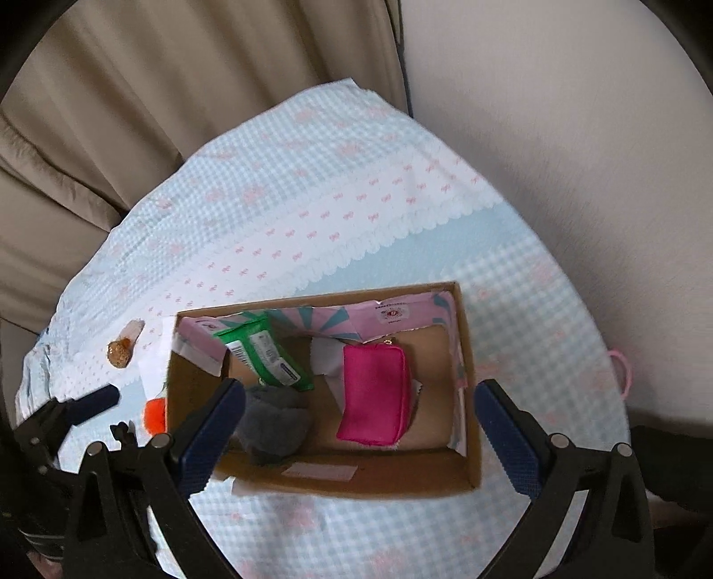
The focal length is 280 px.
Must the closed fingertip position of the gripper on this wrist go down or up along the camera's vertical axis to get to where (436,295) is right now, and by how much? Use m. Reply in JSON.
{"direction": "up", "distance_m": 0.045}

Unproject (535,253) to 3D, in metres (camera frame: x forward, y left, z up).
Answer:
(0.298, -0.236, 0.069)

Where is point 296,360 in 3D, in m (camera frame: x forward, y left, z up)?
(0.313, 0.070, -0.063)

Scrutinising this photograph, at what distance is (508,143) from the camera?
1.304 ft

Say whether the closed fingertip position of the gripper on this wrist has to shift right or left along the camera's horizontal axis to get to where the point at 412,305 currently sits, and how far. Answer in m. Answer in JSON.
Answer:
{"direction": "right", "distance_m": 0.049}

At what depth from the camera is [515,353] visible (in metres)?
0.265

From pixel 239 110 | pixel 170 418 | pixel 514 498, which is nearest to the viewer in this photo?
pixel 514 498

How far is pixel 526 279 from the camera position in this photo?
29.0 cm

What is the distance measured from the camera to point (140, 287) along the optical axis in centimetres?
46.6

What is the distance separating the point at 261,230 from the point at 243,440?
316 mm

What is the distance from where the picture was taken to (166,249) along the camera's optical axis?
0.476 m

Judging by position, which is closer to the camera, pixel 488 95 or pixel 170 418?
pixel 170 418

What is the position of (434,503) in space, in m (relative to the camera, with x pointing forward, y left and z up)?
(0.225, -0.083, -0.208)

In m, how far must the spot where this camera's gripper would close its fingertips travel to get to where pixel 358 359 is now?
0.134

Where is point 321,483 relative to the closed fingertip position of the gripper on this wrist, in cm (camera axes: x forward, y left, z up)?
(6.1, 2.9, -11.0)

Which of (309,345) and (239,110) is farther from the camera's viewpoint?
(239,110)

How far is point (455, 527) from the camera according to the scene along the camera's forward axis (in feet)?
0.678

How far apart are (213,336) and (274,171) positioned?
32.7cm

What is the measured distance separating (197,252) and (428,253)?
402mm

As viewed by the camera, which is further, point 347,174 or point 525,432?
point 347,174

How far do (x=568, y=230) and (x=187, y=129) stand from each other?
93.5 centimetres

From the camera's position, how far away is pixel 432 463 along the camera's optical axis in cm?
21.4

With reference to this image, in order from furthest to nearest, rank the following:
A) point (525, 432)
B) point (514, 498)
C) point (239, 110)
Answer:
point (239, 110)
point (514, 498)
point (525, 432)

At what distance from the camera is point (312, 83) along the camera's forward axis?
0.563 meters

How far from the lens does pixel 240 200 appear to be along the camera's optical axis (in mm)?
453

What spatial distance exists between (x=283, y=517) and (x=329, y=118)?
0.683 m

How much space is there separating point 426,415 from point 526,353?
13.4cm
